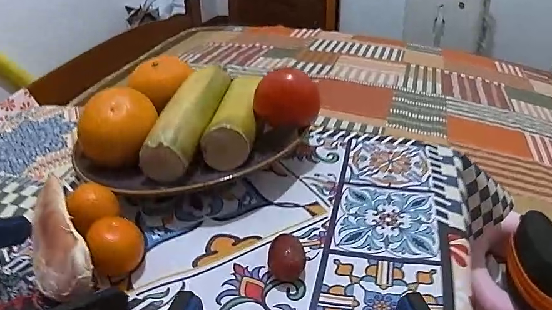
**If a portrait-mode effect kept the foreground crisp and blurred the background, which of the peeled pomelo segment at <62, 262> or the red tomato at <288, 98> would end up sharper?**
the peeled pomelo segment

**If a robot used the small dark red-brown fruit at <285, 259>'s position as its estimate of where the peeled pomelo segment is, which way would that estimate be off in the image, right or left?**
right

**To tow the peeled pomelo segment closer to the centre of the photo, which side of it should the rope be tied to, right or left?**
right

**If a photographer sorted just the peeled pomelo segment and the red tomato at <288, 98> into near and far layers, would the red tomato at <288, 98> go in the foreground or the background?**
the background

